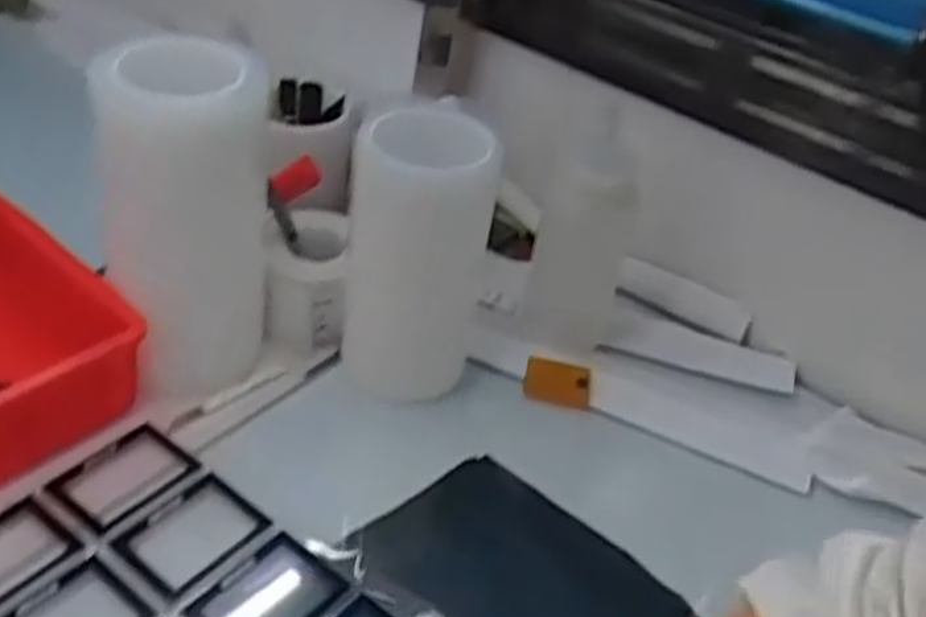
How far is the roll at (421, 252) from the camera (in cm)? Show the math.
Edge pixels: (434, 101), (396, 401)
Actual span: about 22.2 cm
Span in pixels = sqrt((434 - 396)^2 + (401 - 101)^2) = 302 px
Focal length: about 970 px
Distance = focal length * actual span / span in pixels = 970 * 22.2 / 302 = 71.3 cm
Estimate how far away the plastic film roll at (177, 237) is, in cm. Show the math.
Edge pixels: (170, 34), (207, 394)
Actual span: about 26.3 cm
Span in pixels = sqrt((207 - 170)^2 + (394 - 34)^2) = 362 px
Distance = focal length * actual span / span in pixels = 970 * 26.3 / 362 = 70.5 cm
